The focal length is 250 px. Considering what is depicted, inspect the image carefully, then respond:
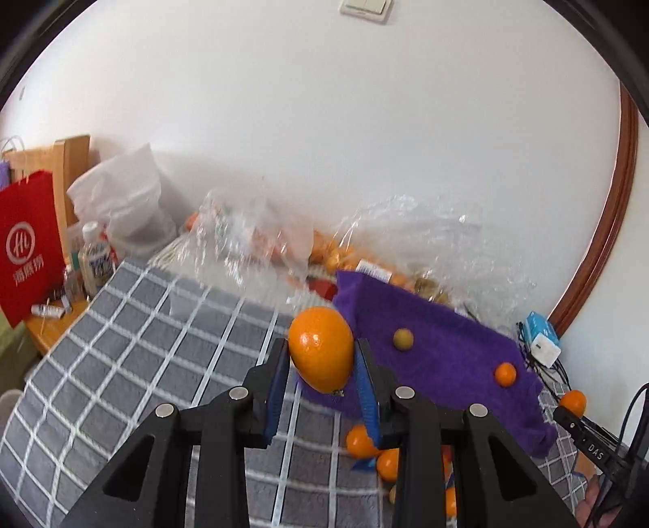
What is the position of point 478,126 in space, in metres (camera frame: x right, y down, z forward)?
(0.302, -0.296, 0.336)

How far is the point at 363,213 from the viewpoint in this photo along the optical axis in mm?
409

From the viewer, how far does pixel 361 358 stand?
0.100 metres

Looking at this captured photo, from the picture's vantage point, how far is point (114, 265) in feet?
1.032

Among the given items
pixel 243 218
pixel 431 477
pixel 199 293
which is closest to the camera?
pixel 431 477

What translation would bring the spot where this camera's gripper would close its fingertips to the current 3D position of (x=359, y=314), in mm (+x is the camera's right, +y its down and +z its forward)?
(51, 7, 184)

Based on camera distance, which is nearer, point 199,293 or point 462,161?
point 199,293

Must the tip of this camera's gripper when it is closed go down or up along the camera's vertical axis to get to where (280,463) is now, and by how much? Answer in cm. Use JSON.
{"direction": "down", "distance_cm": 10.4}

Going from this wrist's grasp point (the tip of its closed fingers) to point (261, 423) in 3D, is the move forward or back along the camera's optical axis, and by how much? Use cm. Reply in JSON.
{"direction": "back", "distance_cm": 6.4}

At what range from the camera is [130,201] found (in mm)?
330

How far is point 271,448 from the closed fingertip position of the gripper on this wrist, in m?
0.107

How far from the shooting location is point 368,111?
0.361 metres

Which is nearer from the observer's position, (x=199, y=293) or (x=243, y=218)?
(x=199, y=293)

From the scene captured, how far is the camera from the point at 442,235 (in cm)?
42.0

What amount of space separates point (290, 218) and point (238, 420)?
35.1 cm

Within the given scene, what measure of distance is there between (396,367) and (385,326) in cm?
7.1

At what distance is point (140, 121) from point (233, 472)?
678 millimetres

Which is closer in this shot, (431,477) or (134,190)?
(431,477)

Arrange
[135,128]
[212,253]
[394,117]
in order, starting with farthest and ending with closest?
1. [135,128]
2. [394,117]
3. [212,253]

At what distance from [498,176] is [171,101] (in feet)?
2.317

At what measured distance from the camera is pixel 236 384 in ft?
0.664

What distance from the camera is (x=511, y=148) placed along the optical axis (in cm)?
34.0

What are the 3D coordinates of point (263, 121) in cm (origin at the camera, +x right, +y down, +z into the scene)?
(-10.7, -29.9, 38.7)

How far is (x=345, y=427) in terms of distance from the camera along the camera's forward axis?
20.0 cm

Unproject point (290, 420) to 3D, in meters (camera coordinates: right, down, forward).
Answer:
(-0.025, 0.116, 0.185)

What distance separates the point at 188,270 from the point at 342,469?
0.265m

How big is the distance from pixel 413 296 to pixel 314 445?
261 millimetres
